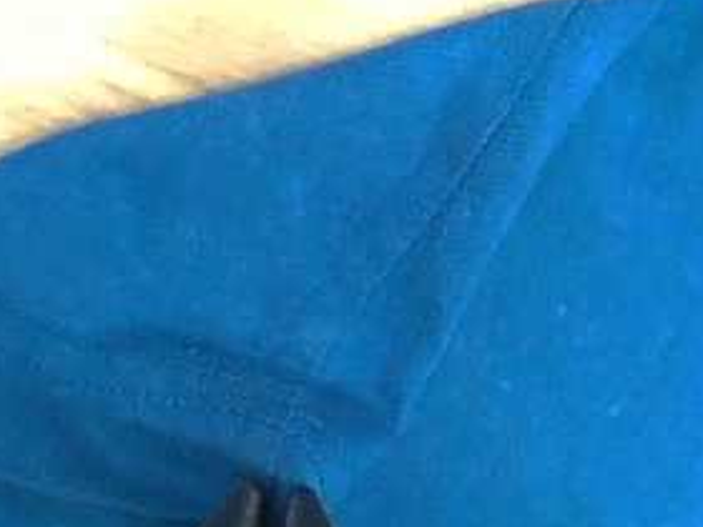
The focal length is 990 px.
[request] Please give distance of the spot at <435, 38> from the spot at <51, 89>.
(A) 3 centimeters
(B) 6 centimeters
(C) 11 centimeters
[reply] B
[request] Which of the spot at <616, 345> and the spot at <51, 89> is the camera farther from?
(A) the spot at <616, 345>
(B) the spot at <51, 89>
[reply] A
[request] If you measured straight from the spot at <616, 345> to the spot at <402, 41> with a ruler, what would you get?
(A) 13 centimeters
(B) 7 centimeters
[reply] B
